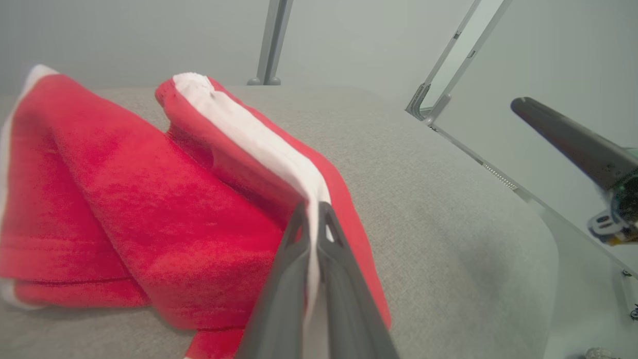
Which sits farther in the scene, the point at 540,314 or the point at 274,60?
the point at 274,60

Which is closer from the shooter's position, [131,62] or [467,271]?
[467,271]

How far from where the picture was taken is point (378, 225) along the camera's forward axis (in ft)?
0.788

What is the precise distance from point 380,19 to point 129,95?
2.582 feet

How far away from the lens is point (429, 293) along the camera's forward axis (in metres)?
0.214

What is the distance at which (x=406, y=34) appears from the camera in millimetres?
888

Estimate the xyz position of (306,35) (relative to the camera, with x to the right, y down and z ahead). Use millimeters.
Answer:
(-35, -405, 700)

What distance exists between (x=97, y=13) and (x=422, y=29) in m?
0.945

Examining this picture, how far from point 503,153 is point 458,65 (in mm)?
402

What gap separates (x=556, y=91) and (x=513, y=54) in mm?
185

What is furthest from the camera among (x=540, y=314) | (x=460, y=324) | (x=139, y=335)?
(x=540, y=314)

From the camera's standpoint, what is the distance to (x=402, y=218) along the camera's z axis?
263mm

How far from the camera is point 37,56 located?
384 millimetres

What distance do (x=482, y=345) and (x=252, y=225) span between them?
215 mm

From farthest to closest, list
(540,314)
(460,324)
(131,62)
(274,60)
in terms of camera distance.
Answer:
(274,60)
(131,62)
(540,314)
(460,324)

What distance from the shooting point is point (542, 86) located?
2.683 feet

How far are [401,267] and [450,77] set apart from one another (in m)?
1.115

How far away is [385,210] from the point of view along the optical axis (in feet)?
0.853

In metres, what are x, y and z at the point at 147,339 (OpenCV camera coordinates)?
(-0.083, 0.078, 0.120)

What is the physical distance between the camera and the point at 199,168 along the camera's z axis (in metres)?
0.123

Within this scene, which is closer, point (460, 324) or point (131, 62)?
point (460, 324)

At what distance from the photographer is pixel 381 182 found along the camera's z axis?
0.956ft

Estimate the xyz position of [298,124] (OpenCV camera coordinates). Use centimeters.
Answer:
(-2.6, -6.9, 31.4)
